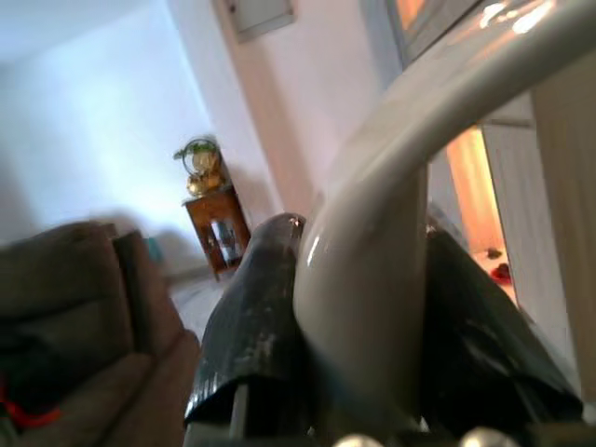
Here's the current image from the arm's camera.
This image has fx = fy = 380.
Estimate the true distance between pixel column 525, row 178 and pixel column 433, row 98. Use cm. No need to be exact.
114 cm
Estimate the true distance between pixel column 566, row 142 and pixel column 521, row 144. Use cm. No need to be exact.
14 cm
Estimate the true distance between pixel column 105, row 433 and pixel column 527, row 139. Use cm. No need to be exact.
124 cm
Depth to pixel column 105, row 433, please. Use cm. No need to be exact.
85 cm
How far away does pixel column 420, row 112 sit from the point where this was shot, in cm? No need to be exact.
7 cm
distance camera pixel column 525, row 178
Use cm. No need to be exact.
103 cm
